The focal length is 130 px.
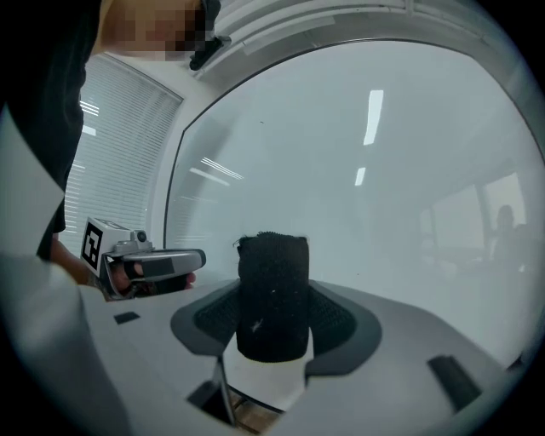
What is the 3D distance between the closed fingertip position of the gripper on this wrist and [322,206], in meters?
0.106

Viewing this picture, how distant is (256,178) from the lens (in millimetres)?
207

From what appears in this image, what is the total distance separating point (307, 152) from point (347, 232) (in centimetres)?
12.2

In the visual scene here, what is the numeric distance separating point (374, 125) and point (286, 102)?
0.168m

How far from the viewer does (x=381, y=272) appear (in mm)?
111

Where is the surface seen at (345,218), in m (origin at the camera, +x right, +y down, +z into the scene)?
(0.084, 0.000, 0.139)

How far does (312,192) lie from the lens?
0.161 m

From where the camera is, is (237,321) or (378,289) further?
(378,289)

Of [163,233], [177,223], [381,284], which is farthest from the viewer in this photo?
[163,233]

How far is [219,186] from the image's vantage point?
9.96 inches

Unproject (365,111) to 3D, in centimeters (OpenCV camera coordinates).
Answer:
(13.7, -15.9, 13.4)

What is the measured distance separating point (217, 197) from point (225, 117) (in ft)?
0.815

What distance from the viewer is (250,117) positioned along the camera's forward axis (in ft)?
0.793

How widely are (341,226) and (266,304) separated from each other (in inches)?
4.57

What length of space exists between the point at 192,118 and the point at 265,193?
4.044 ft

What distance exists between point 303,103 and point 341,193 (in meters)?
0.185

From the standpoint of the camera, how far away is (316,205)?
0.157m

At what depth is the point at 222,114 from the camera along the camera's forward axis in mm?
308

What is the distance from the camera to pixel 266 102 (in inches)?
8.99

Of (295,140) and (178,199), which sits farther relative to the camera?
(178,199)

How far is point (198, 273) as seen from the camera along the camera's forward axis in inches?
10.04

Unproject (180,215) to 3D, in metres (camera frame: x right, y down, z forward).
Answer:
(-0.277, -0.008, 0.332)

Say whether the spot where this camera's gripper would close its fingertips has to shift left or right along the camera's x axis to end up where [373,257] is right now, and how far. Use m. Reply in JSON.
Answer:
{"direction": "right", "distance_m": 0.117}

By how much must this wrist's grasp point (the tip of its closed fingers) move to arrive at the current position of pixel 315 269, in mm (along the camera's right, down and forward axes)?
(58, 9, 40)

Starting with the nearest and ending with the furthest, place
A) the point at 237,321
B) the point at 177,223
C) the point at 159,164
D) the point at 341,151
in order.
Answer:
the point at 237,321, the point at 341,151, the point at 177,223, the point at 159,164

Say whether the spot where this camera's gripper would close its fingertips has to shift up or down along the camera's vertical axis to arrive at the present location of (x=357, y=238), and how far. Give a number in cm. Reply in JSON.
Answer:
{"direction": "up", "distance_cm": 3.0}

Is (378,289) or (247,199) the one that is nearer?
(378,289)
